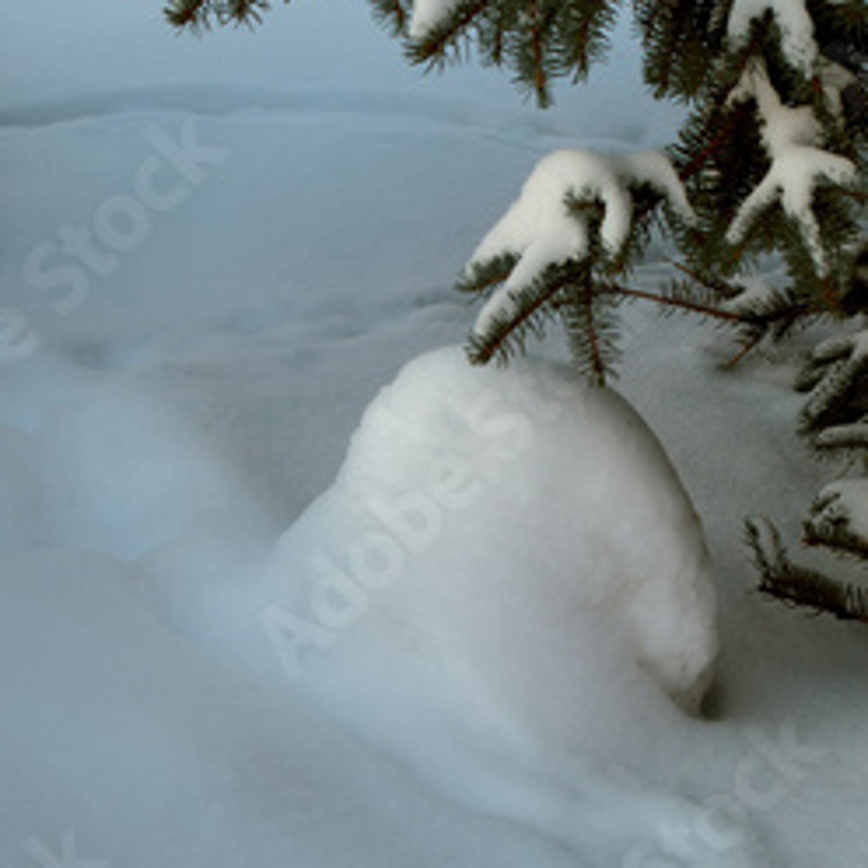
Judging from the image, the snow cap on branch seen at 565,225 is about 0.23 meters long.
Measured from the camera, the snow cap on branch seen at 565,225 is 1.69 meters away.
